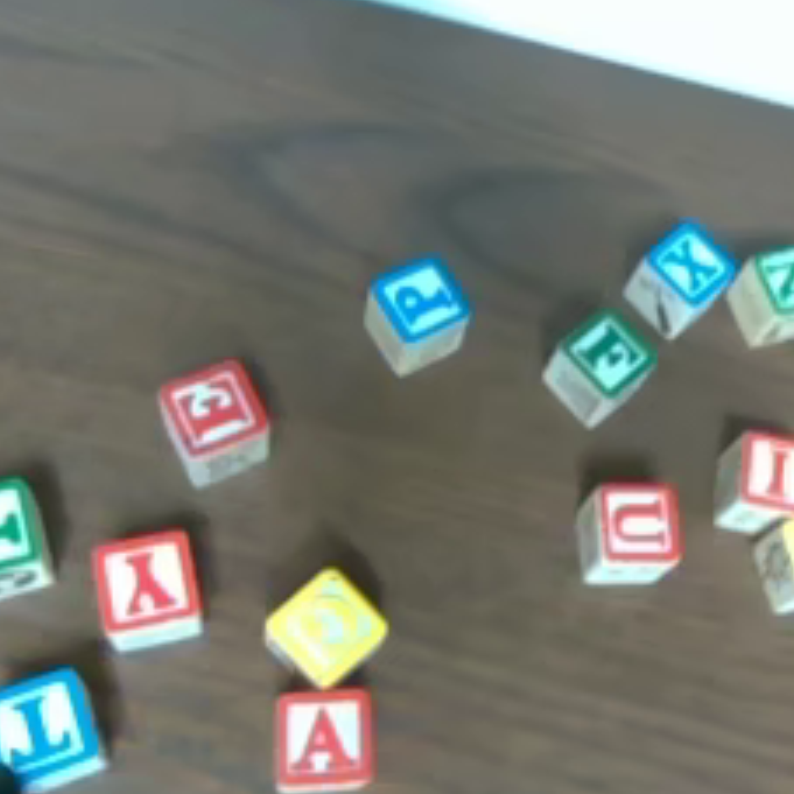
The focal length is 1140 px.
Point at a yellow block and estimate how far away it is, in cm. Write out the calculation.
Location: (323, 631)
Endpoints: (294, 662), (361, 595)
Size in the image = √((361 − 294)² + (662 − 595)²) = 95 px
Physical size ≈ 3.1 cm
Distance from the camera = focal length × physical size ÷ size in the image = 1140 × 3.1 ÷ 95 = 37.2 cm
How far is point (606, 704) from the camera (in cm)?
42.6
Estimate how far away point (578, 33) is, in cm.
52.9
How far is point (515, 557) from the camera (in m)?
0.438
